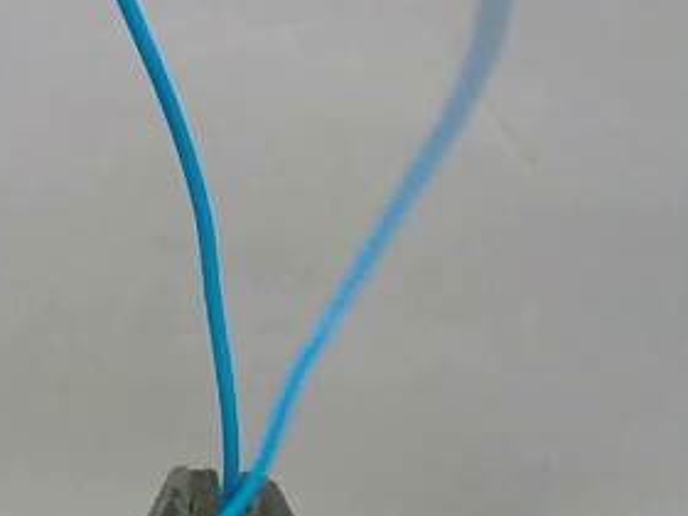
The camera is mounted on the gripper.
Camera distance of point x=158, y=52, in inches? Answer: 16 in.
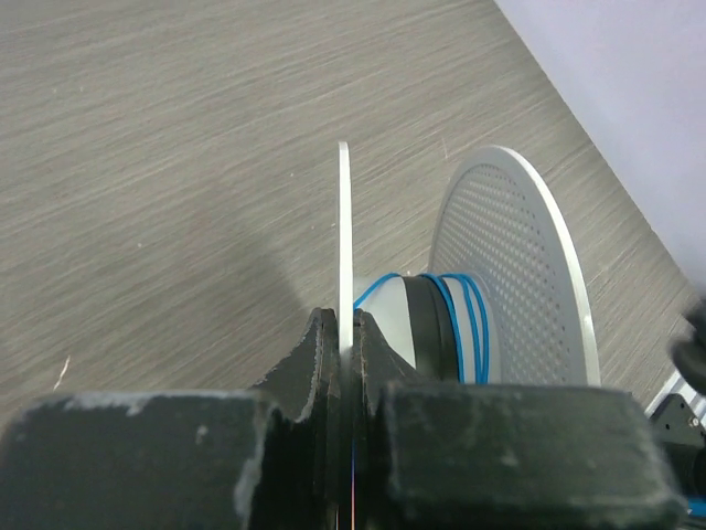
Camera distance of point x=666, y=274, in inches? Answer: 23 in.
